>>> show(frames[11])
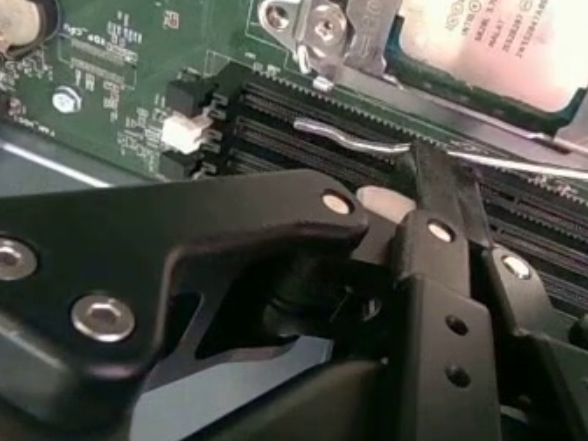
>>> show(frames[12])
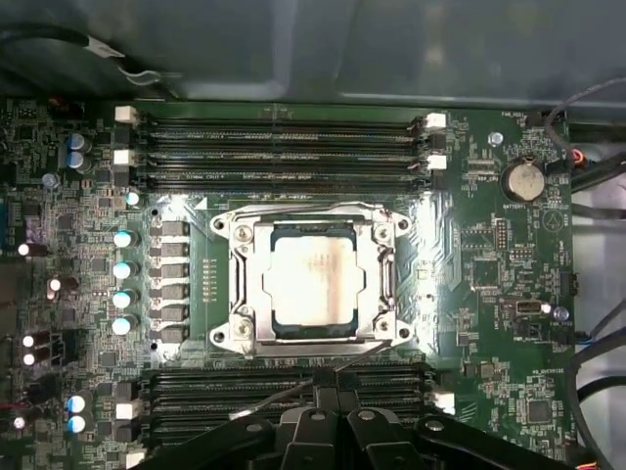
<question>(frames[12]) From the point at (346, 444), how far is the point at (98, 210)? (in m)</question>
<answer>about 0.161m</answer>
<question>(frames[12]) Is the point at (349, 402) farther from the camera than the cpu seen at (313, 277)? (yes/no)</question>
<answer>no</answer>
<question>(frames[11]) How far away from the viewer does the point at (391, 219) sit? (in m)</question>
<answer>about 0.123m</answer>
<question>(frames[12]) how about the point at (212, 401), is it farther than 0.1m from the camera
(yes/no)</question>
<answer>yes</answer>
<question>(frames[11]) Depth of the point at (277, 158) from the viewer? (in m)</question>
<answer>about 0.182m</answer>
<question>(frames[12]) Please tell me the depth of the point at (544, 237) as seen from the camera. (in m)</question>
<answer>about 0.212m</answer>
